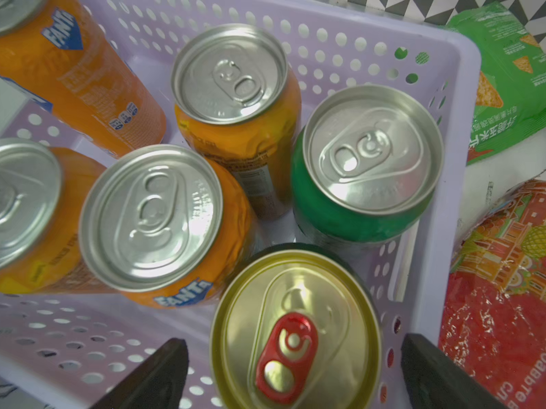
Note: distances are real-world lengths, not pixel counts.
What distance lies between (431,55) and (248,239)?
168 mm

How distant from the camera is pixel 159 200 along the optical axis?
0.093 meters

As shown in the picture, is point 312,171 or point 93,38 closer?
point 312,171

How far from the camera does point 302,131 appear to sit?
10.0 centimetres

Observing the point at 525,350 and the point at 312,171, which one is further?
the point at 525,350

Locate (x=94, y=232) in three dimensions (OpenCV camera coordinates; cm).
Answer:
(-6.9, 1.0, 9.1)

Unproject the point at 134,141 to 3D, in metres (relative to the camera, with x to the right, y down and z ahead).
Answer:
(-0.125, -0.053, 0.215)

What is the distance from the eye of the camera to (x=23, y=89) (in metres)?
0.151

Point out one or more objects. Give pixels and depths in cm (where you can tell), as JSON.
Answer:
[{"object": "basket", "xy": [445, 177]}, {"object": "gold-topped can", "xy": [292, 318], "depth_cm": 7.6}]

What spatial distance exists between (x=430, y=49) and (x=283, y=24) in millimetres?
103

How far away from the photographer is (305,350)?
0.072 metres

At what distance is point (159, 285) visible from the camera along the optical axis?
8.1 cm

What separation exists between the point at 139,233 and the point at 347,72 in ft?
0.607

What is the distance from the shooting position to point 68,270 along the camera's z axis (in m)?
0.105

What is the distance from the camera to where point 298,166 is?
10.0 centimetres

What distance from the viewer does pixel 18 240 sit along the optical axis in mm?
95

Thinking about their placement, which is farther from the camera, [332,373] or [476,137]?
[476,137]

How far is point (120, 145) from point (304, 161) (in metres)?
0.192
